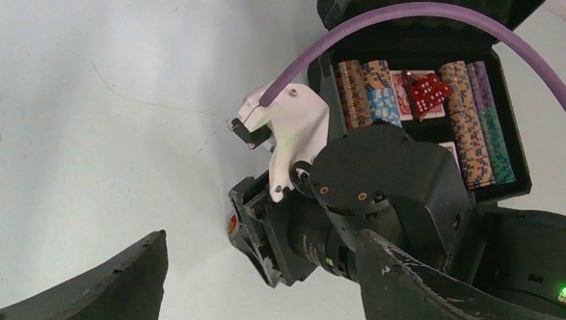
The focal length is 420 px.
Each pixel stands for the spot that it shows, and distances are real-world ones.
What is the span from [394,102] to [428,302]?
0.44 meters

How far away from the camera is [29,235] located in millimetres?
322

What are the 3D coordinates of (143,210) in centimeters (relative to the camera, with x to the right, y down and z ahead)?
(-12.8, 4.6, 37.1)

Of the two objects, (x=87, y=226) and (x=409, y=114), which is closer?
(x=87, y=226)

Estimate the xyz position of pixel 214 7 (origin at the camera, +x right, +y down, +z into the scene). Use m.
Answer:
(-0.075, -0.165, 0.456)

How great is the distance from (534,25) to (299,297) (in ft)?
2.28

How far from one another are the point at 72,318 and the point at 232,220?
339mm

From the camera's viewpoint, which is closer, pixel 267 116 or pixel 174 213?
pixel 267 116

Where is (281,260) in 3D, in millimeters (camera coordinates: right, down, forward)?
(-2, 78, 316)

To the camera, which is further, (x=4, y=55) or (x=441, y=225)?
(x=4, y=55)

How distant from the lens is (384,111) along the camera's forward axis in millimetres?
494

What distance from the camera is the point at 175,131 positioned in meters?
0.40

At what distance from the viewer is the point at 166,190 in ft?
1.27

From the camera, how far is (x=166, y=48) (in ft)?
1.37

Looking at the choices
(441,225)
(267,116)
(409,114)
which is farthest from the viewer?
(409,114)

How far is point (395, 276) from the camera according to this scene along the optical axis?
0.336ft

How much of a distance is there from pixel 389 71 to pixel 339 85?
98 mm

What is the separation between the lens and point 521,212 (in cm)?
23.2

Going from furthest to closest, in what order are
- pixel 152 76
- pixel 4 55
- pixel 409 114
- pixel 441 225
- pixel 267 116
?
pixel 409 114, pixel 152 76, pixel 4 55, pixel 267 116, pixel 441 225

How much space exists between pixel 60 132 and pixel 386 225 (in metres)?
0.29

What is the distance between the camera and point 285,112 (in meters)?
0.28

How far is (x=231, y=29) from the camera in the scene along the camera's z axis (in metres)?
0.46

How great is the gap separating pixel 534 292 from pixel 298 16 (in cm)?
40.5
